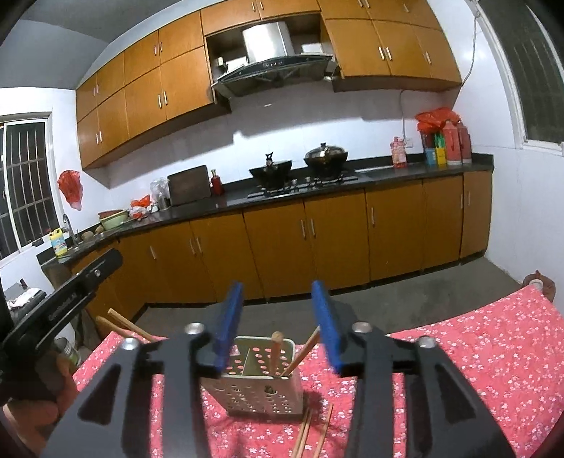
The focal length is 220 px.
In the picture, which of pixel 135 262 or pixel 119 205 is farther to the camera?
pixel 119 205

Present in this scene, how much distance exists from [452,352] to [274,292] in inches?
51.76

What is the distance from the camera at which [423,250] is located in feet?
4.39

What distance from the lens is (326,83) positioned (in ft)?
5.05

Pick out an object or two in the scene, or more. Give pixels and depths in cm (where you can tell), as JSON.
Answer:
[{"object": "perforated metal utensil holder", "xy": [259, 386], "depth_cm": 20.7}, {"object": "red floral cloth", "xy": [460, 358]}]

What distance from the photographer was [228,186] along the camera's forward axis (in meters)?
1.85

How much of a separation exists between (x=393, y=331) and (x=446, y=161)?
136.8cm

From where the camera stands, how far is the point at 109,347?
40.7 centimetres

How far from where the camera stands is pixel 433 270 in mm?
1423

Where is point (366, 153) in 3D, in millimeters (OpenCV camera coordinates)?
(697, -626, 1689)

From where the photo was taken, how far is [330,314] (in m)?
0.09

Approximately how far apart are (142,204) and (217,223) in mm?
1095

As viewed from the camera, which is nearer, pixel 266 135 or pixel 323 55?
pixel 323 55

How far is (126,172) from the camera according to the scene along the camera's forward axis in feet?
6.20

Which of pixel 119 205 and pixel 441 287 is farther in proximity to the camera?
pixel 119 205

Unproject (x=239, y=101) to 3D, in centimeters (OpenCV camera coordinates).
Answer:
(-35.6, -107.4, 164.0)

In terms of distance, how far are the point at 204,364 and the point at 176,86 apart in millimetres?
1805

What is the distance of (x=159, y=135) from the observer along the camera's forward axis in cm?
166.2
